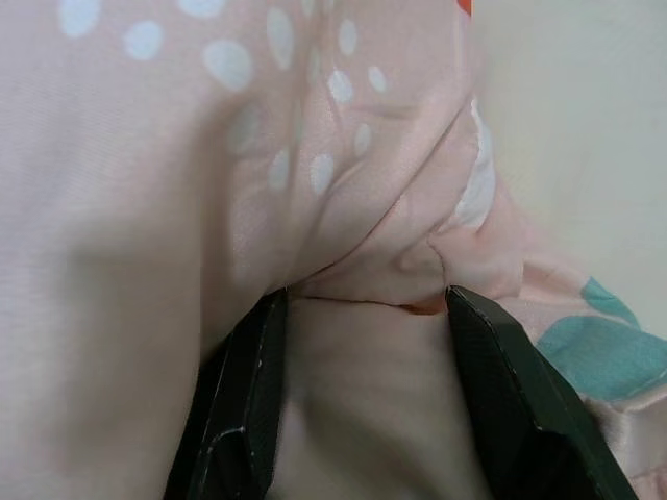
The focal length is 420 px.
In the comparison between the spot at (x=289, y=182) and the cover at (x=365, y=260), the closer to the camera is the spot at (x=289, y=182).
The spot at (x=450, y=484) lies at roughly 7.9 cm from the camera.
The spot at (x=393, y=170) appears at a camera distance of 9.2 cm.
